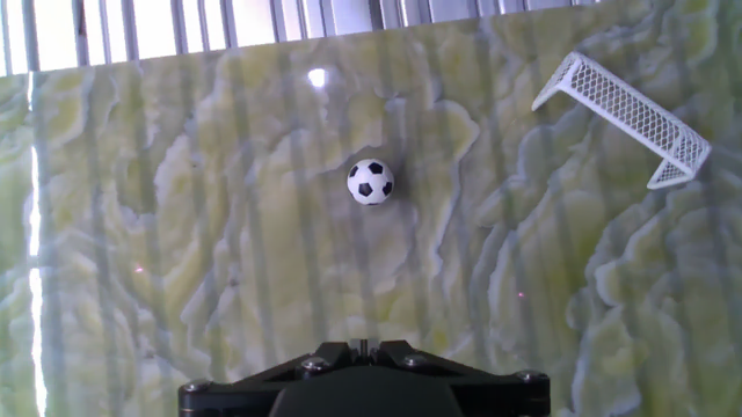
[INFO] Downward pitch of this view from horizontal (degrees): 85
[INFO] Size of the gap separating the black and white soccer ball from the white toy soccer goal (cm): 11.1
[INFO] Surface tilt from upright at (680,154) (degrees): 73
